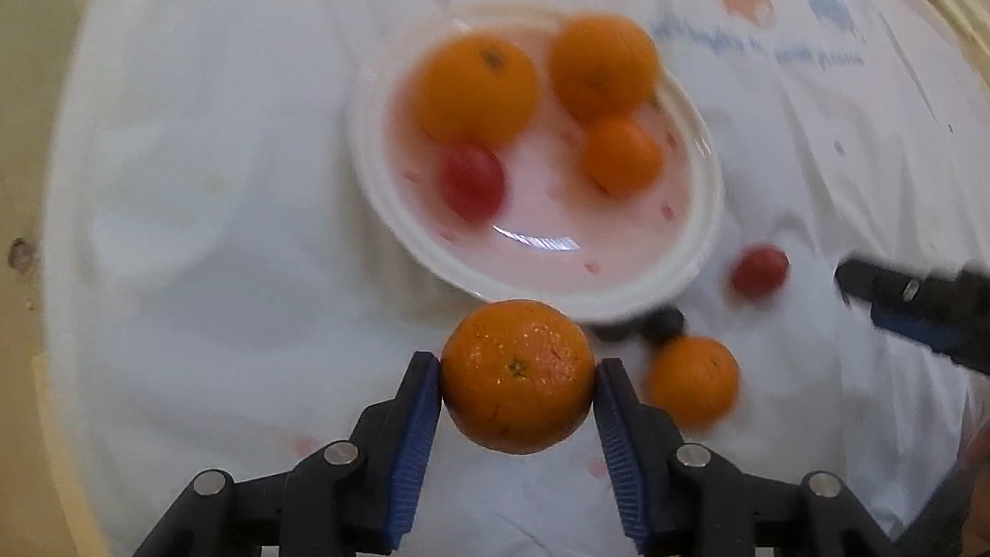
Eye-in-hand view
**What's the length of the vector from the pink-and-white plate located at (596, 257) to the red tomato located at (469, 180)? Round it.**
8 cm

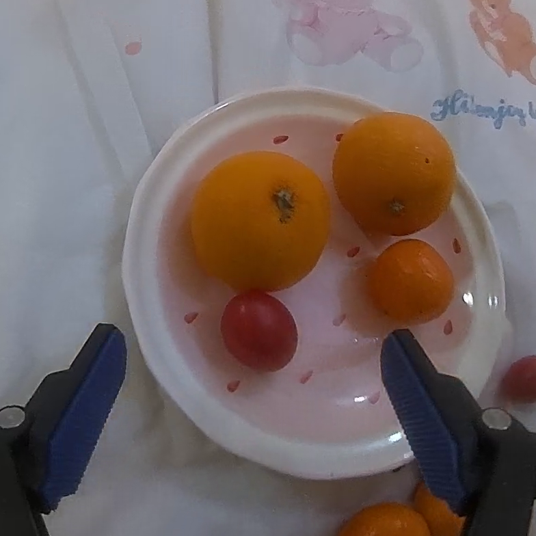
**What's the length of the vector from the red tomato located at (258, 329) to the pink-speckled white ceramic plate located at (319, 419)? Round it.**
6 cm

